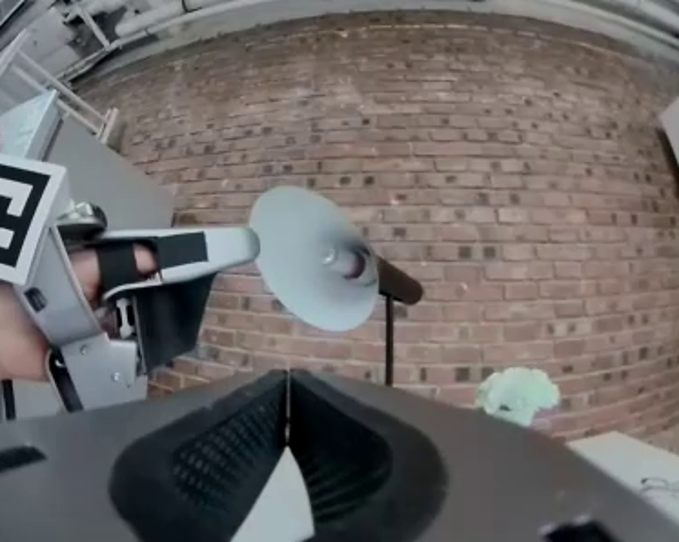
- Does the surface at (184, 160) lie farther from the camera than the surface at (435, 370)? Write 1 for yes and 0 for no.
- 1
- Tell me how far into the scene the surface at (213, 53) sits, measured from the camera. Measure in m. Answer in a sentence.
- The depth of the surface at (213, 53) is 1.046 metres.
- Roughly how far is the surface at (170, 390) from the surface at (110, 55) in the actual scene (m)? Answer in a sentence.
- The straight-line distance between the surface at (170, 390) and the surface at (110, 55) is 2.168 metres.
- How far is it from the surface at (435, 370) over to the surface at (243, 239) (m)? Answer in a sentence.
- The Euclidean distance from the surface at (435, 370) to the surface at (243, 239) measures 0.757 metres.
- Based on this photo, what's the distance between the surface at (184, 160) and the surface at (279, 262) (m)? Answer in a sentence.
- As the crow flies, the surface at (184, 160) to the surface at (279, 262) is 0.951 metres.
